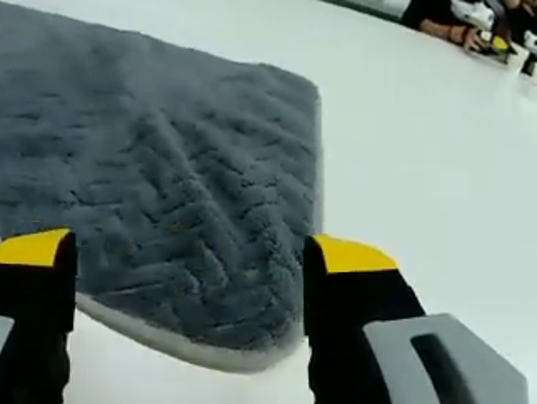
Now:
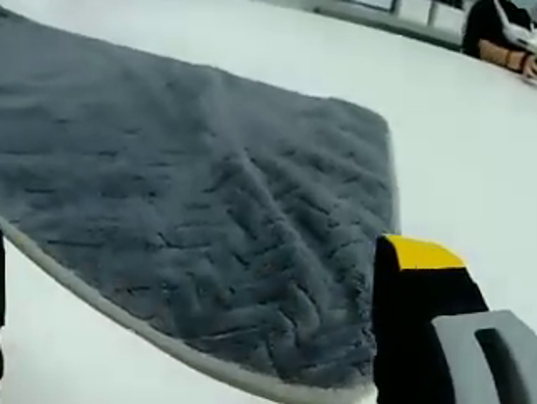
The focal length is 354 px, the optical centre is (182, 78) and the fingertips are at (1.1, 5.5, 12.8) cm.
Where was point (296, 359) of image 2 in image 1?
[203, 317]
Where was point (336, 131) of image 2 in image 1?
[262, 96]
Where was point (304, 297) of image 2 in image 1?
[211, 256]
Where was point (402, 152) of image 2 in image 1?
[329, 118]
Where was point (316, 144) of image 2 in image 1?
[239, 108]
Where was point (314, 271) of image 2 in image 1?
[223, 229]
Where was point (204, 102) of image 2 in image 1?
[124, 65]
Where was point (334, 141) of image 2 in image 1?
[260, 105]
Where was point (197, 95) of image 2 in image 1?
[117, 59]
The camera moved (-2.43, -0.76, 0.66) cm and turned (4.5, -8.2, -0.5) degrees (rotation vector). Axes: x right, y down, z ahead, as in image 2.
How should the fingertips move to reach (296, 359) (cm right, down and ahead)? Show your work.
Match in image 1: (203, 317)
Lens distortion: too large to triangulate
Depth by eye ≈ 11.3 cm
Right of the camera ≈ 5.0 cm
Down from the camera ≈ 12.3 cm
Offset = (right, down, depth) - fingertips = (5.0, 12.3, 11.3) - (1.1, 5.5, 12.8) = (3.9, 6.8, -1.5) cm
If I closed now, would that point be between the fingertips? no
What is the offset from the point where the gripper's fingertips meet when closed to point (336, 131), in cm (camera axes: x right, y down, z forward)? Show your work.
Match in image 1: (262, 96)
Lens distortion: too large to triangulate
Depth by eye ≈ 31.5 cm
Right of the camera ≈ 14.8 cm
Down from the camera ≈ 5.0 cm
Offset = (right, down, depth) - fingertips = (14.8, 5.0, 31.5) - (1.1, 5.5, 12.8) = (13.7, -0.5, 18.7) cm
If I closed now, would that point be between the fingertips? no
